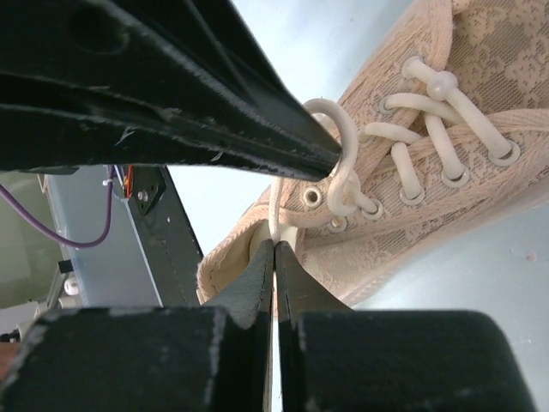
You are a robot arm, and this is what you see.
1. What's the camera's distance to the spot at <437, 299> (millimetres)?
Estimated at 180 millimetres.
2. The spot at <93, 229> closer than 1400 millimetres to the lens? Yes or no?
yes
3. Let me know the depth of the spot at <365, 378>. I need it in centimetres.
Estimated at 3.0 centimetres.
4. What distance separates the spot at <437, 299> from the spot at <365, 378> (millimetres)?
It's about 172 millimetres.
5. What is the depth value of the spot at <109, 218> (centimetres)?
Close to 46.5 centimetres.
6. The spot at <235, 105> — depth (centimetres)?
8.3 centimetres.
